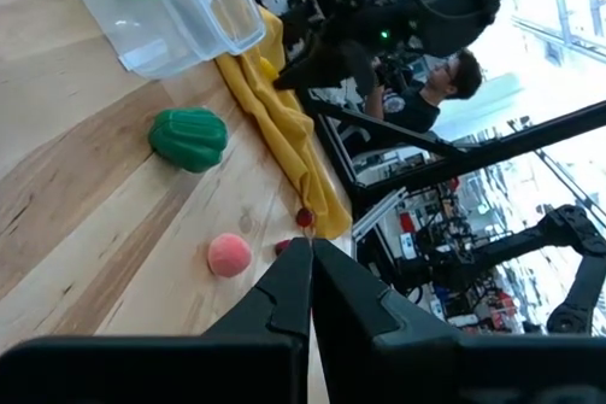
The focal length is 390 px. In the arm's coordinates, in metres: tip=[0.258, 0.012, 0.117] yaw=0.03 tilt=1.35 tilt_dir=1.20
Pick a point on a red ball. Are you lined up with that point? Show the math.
Red ball: pixel (228, 249)
Spot straight below the gripper: (12, 354)
Offset right in the image ≈ 0.110 m
Offset up in the image ≈ 0.115 m
Image right, in the arm's axes = (cos(yaw), sin(yaw)) = (cos(0.03), sin(0.03)) = (1.000, 0.030)
Image up, in the arm's axes = (-sin(yaw), cos(yaw)) = (-0.030, 1.000)
Move = offset right * image right + offset up * image up = 0.110 * (1.000, 0.030) + 0.115 * (-0.030, 1.000) = (0.107, 0.118) m
Target = tip + move = (0.258, 0.012) + (0.107, 0.118) = (0.365, 0.130) m
Length of the move = sqrt(0.107^2 + 0.118^2) = 0.159 m
Lined up (within 0.02 m)? 0.159 >= 0.02, so no
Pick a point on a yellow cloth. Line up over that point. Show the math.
Yellow cloth: pixel (247, 70)
Spot straight below the gripper: (12, 354)
Offset right in the image ≈ 0.103 m
Offset up in the image ≈ 0.373 m
Image right, in the arm's axes = (cos(yaw), sin(yaw)) = (cos(0.03), sin(0.03)) = (1.000, 0.030)
Image up, in the arm's axes = (-sin(yaw), cos(yaw)) = (-0.030, 1.000)
Move = offset right * image right + offset up * image up = 0.103 * (1.000, 0.030) + 0.373 * (-0.030, 1.000) = (0.092, 0.376) m
Target = tip + move = (0.258, 0.012) + (0.092, 0.376) = (0.350, 0.388) m
Length of the move = sqrt(0.092^2 + 0.376^2) = 0.387 m
Lined up to begin with (within 0.02 m)? 0.387 >= 0.02, so no
